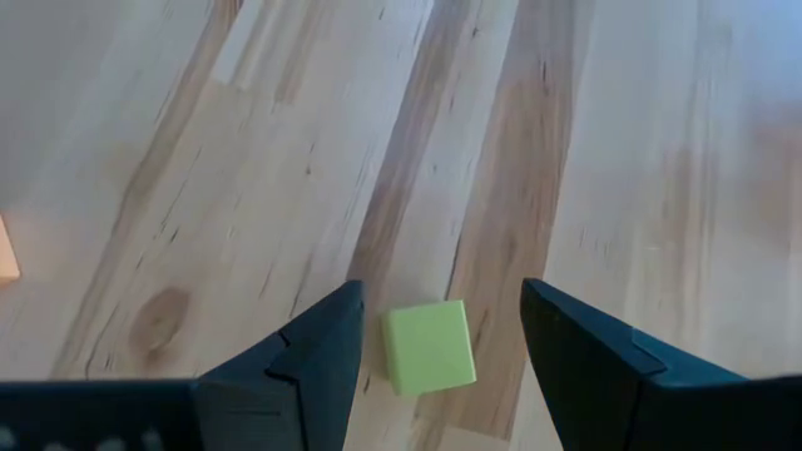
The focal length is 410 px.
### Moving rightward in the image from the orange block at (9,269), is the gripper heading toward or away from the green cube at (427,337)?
Toward

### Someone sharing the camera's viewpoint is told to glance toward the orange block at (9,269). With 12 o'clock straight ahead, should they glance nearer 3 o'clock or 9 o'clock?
9 o'clock

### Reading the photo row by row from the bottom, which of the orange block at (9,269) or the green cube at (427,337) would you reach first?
The green cube

